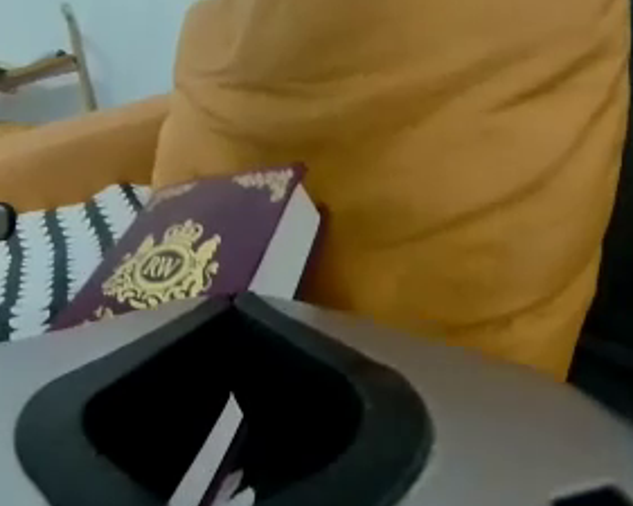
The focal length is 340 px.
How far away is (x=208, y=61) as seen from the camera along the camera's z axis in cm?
37.9

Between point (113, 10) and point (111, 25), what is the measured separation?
0.056m

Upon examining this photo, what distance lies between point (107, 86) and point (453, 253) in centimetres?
114.4

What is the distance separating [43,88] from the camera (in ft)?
2.571

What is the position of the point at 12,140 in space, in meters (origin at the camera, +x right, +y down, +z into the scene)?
(-0.554, -0.166, 0.446)

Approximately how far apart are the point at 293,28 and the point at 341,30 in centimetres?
5.9

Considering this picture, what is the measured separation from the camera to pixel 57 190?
17.99 inches

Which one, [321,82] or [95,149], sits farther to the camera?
[95,149]

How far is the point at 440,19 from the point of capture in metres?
0.194

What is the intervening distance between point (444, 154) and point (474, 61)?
0.210ft

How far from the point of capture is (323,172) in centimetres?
28.8

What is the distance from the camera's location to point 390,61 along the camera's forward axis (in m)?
0.228

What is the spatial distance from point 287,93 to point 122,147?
35.3cm

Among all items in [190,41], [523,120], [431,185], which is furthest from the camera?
[190,41]

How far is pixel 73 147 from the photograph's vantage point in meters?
0.445

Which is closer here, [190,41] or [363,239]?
[363,239]

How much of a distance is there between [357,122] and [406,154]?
0.154 feet

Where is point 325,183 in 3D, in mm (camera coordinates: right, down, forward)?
(9, -58, 289)

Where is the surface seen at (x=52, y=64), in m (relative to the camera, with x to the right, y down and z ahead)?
(-0.709, -0.469, 0.638)

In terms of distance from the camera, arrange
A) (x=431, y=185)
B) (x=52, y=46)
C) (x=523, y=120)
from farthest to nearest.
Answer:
(x=52, y=46), (x=431, y=185), (x=523, y=120)

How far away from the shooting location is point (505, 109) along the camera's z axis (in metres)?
0.197

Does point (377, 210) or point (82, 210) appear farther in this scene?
point (82, 210)

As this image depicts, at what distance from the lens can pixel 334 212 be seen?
0.289 m
